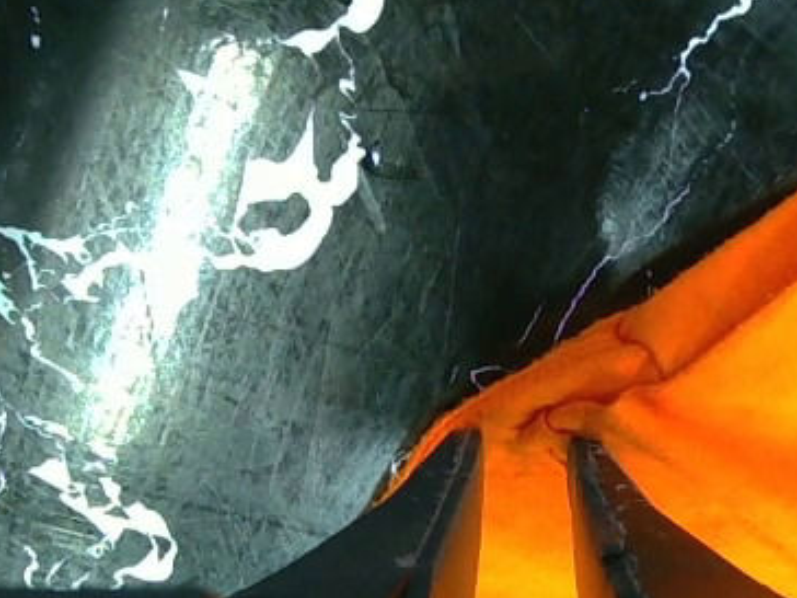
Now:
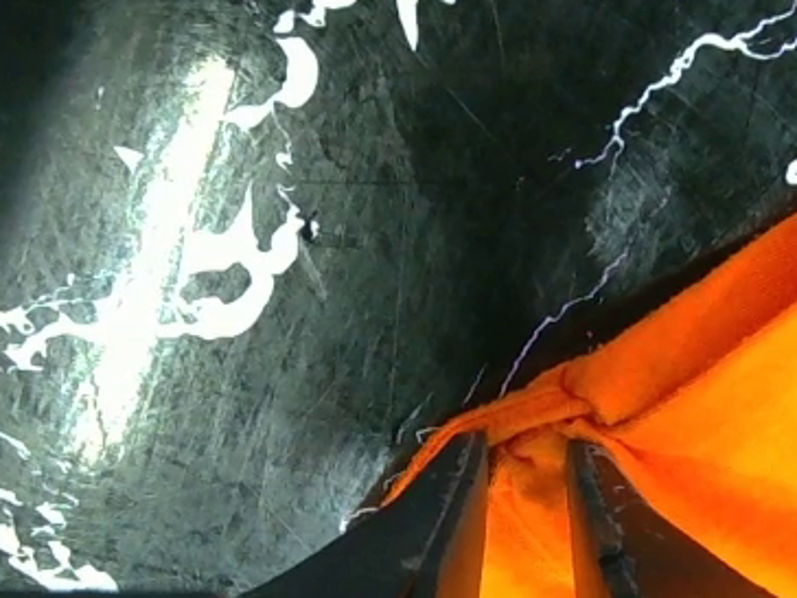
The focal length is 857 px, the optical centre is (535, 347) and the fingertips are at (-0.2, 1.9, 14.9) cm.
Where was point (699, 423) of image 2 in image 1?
[758, 364]
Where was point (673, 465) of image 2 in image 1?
[729, 415]
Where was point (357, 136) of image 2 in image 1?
[422, 63]
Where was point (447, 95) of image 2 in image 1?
[514, 21]
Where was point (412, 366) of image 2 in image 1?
[469, 303]
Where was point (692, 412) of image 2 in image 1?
[751, 352]
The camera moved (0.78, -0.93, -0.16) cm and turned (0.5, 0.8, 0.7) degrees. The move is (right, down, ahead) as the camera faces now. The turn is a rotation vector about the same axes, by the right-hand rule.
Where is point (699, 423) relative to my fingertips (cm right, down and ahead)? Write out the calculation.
Match in image 1: (758, 364)
Lens distortion: small
Corrected for the turn = (758, 364) rotated by (-0.5, -0.8, -0.7) degrees = (746, 369)
Disparity in y = 369 - 423 = -54 px
Pixels from centre = 369 - 347 = 22 px
Depth = (focal length × move down - pixels from centre × move ahead) / disparity = (857 × (-0.93) - 22 × (-0.16)) / (-54) = (-797.01 - (-3.52)) / (-54) = -793.49 / (-54) = 14.7 cm
Right of the camera = (x - centre x) × depth / focal length = (699 - 535) × 14.7 / 857 = 2.8 cm
Down from the camera = (y - centre y) × depth / focal length = (423 - 347) × 14.7 / 857 = 1.3 cm
Offset = (right, down, depth) - fingertips = (2.8, 1.3, 14.7) - (-0.2, 1.9, 14.9) = (3.0, -0.6, -0.2) cm
Between the fingers? maybe
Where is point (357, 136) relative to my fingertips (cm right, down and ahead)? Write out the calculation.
Match in image 1: (422, 63)
Lens distortion: small
Corrected for the turn = (422, 63) rotated by (-0.5, -0.8, -0.7) degrees = (407, 72)
Disparity in y = 72 - 136 = -64 px
Pixels from centre = 72 - 347 = -275 px
Depth = (focal length × move down - pixels from centre × move ahead) / disparity = (857 × (-0.93) - (-275) × (-0.16)) / (-64) = (-797.01 - 44) / (-64) = -841.01 / (-64) = 13.1 cm
Right of the camera = (x - centre x) × depth / focal length = (357 - 535) × 13.1 / 857 = -2.7 cm
Down from the camera = (y - centre y) × depth / focal length = (136 - 347) × 13.1 / 857 = -3.2 cm
Offset = (right, down, depth) - fingertips = (-2.7, -3.2, 13.1) - (-0.2, 1.9, 14.9) = (-2.5, -5.1, -1.8) cm
Between the fingers? no
